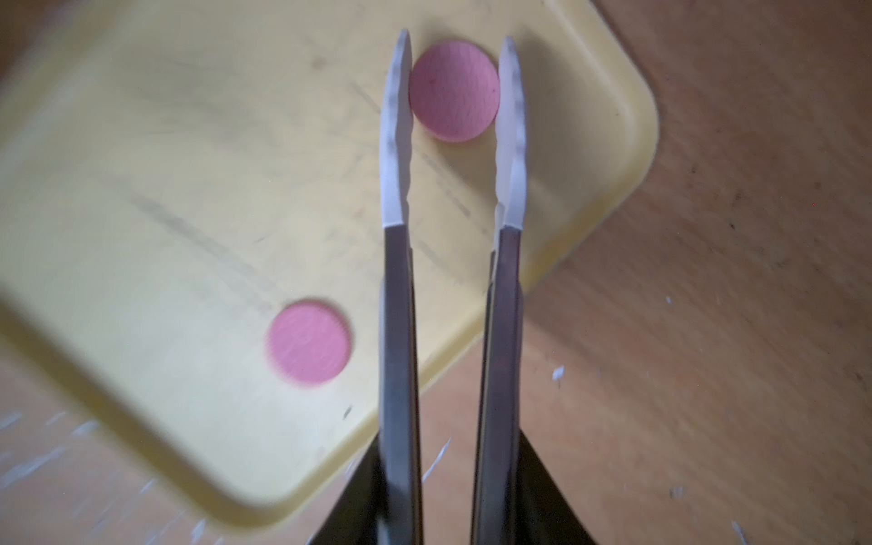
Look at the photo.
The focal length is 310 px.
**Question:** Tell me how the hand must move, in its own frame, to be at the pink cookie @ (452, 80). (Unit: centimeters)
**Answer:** Move 0.4cm right, 9.8cm up and 10.4cm forward.

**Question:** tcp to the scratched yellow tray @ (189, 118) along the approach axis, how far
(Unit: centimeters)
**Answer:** 9.9cm forward.

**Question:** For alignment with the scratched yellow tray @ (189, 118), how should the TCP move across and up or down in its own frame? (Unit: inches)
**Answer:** Move the gripper 4.9in left and 3.3in up.

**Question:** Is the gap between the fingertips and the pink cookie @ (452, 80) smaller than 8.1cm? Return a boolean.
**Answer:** false

